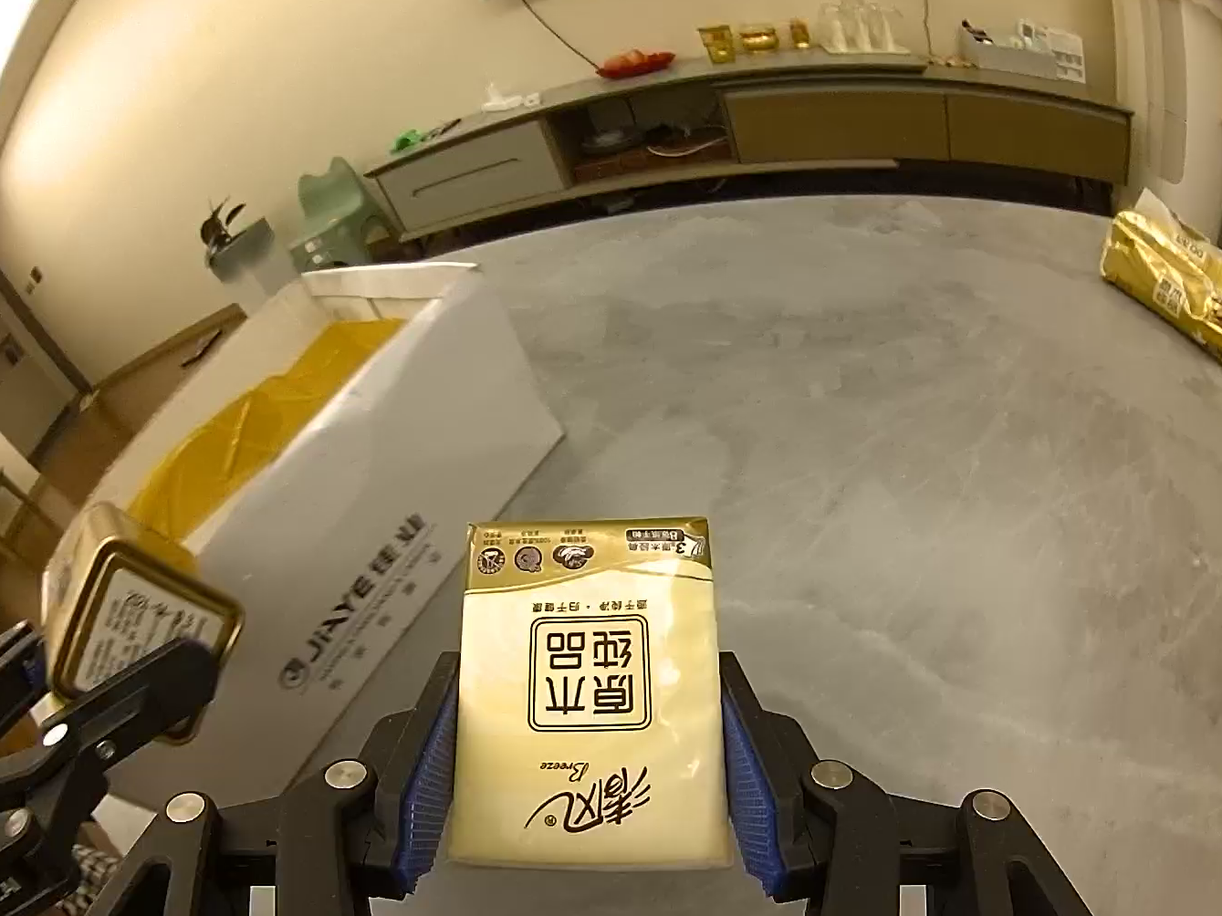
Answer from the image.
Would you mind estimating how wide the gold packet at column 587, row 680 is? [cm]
Probably around 5 centimetres.
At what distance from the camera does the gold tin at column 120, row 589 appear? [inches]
The depth is 4 inches.
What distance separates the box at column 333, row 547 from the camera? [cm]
Looks like 23 centimetres.
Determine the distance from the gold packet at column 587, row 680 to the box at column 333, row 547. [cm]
Approximately 17 centimetres.
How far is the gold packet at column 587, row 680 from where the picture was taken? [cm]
The depth is 10 centimetres.
